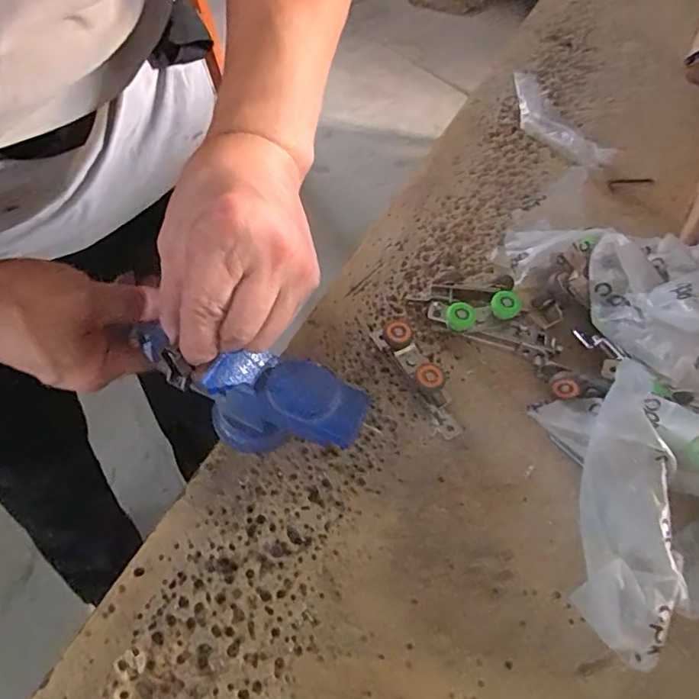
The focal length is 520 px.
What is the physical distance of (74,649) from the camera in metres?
0.289

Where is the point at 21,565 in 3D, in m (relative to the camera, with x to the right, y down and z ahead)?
(-0.668, 0.441, 1.066)

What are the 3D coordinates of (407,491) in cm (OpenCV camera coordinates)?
(3.9, 9.6, 35.2)

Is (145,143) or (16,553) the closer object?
(145,143)

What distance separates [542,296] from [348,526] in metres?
0.255

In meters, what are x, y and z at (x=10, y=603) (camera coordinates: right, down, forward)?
(-0.658, 0.494, 1.015)

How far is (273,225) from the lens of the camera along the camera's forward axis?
0.247 m

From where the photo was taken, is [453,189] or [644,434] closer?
[644,434]

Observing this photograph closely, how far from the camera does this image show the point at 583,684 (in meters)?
0.300

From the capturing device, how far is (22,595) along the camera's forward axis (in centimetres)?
103.3

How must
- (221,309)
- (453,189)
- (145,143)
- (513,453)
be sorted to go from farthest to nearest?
(453,189) > (145,143) > (513,453) > (221,309)

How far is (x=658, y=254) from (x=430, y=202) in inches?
7.96

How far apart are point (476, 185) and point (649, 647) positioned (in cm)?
40.6

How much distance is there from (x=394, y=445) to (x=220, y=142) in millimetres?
224

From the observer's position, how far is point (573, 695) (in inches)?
11.68

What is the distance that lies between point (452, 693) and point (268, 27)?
0.376 m

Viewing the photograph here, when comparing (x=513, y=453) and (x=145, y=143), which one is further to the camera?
(x=145, y=143)

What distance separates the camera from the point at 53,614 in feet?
3.376

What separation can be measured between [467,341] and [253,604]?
0.808 ft

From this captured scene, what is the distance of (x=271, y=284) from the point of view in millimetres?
255

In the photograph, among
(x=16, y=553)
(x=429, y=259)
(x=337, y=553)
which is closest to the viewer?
(x=337, y=553)

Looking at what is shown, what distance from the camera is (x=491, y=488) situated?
0.357 m

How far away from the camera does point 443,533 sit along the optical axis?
33.9 centimetres
